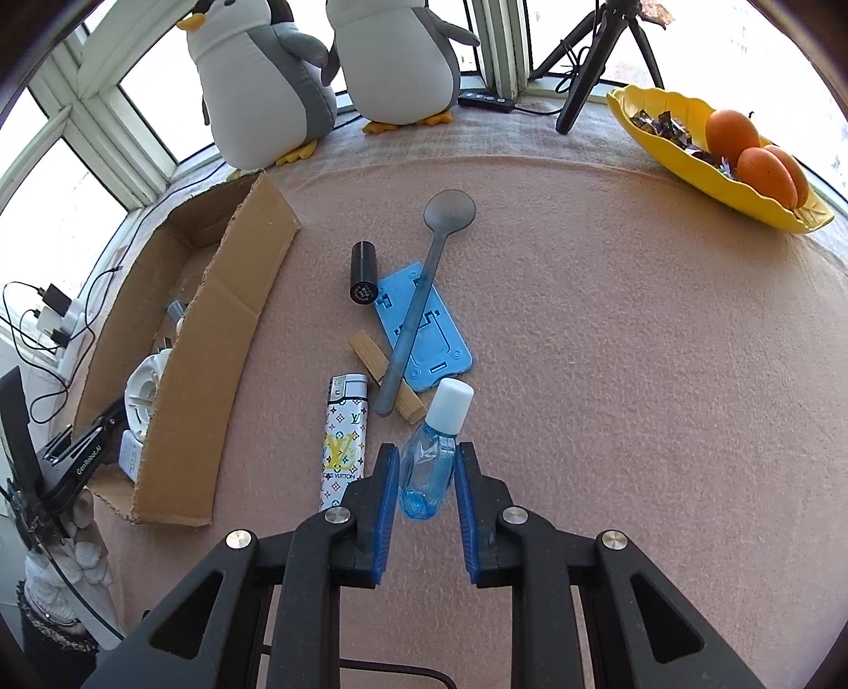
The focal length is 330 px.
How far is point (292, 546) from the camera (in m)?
0.065
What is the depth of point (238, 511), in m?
0.166
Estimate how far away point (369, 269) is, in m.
0.185
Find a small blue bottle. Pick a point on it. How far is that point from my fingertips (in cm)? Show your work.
Where the fingertips would meet: at (428, 459), depth ≈ 12.9 cm
Small blue bottle: at (432, 456), depth ≈ 11.5 cm
Ahead = object depth − fingertip depth = 11.5 − 12.9 = -1.4 cm
Right of the fingertips ≈ 0.1 cm
Down from the fingertips ≈ -0.5 cm
Total distance = √(ahead² + right² + down²) = √((-1.4)² + 0.1² + (-0.5)²) = 1.5 cm
